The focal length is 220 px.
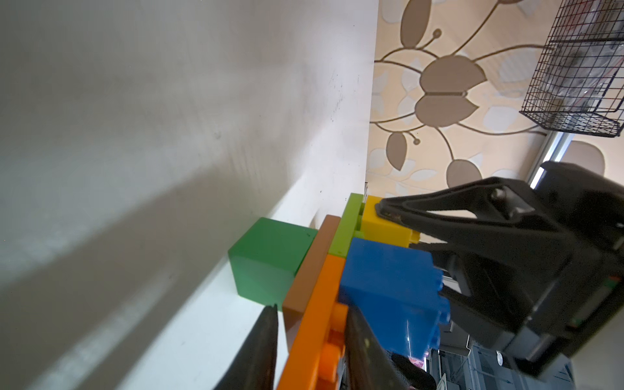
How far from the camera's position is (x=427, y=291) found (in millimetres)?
90

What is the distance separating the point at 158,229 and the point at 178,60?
0.05m

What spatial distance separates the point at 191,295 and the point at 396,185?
0.68 m

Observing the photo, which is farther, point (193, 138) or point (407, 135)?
point (407, 135)

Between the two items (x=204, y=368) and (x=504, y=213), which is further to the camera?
(x=504, y=213)

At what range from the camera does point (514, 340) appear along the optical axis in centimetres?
13.8

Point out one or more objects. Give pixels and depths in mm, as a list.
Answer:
- blue brick (388, 287): 90 mm
- green cube (270, 257): 109 mm
- lime plate (348, 226): 127 mm
- brown plate (310, 263): 103 mm

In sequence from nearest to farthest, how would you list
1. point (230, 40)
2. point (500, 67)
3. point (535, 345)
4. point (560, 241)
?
point (230, 40) → point (560, 241) → point (535, 345) → point (500, 67)

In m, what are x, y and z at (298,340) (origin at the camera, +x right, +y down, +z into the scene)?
(-0.004, 0.045, 0.071)

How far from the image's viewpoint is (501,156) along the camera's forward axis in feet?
1.80

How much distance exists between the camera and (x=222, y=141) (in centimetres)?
9.5

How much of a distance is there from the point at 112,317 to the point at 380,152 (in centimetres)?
66.4

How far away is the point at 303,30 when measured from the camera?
14.9cm

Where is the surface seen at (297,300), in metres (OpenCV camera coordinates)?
(-0.006, 0.040, 0.086)

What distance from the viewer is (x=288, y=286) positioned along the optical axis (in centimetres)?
10.6

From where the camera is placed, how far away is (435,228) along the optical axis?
0.14 metres

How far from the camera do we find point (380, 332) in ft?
0.30

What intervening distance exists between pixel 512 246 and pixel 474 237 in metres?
0.02
